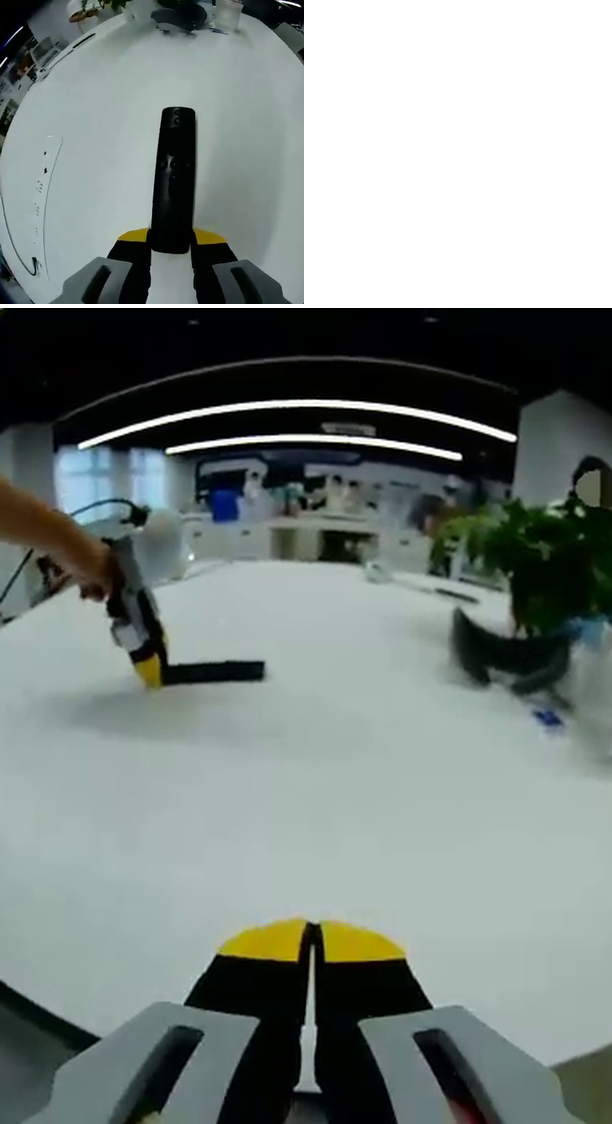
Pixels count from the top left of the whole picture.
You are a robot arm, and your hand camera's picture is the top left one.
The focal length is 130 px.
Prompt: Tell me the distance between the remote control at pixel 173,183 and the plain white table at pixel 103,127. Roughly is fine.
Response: approx. 5 in

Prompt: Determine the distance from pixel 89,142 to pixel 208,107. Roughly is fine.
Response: approx. 6 in

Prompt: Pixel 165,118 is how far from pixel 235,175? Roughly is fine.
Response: approx. 4 in

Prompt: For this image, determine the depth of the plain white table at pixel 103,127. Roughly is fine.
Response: approx. 7 in

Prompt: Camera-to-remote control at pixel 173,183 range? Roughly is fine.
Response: approx. 4 in

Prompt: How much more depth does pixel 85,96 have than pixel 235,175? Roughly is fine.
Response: approx. 3 in

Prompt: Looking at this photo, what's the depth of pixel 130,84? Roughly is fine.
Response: approx. 8 in

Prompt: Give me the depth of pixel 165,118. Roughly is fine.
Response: approx. 5 in

